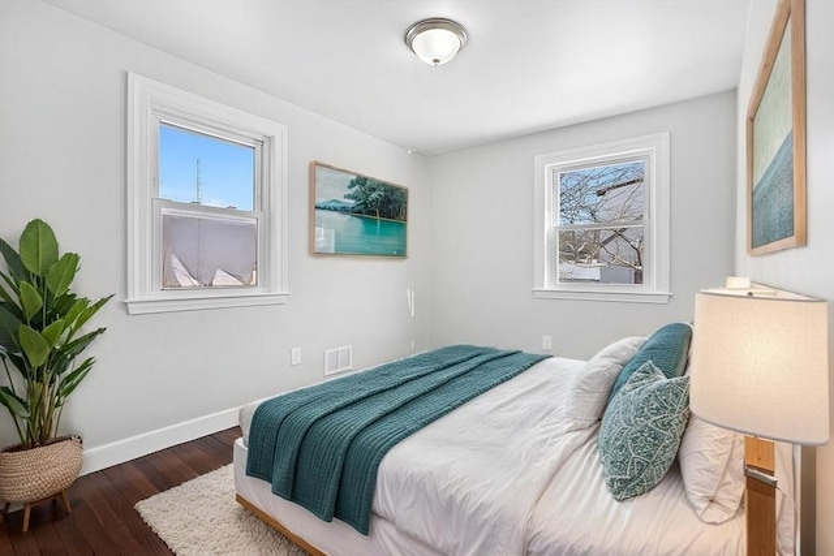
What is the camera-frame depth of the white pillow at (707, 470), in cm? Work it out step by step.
Opposite edges: (708, 423), (711, 523)
True size across the line of sight ~ 26.0 cm
Apparent size = sqrt((711 - 708)**2 + (523 - 423)**2) = 100 px
Focal length ~ 400 px
Depth = focal length * true size / apparent size = 400 * 26.0 / 100 = 104.0 cm
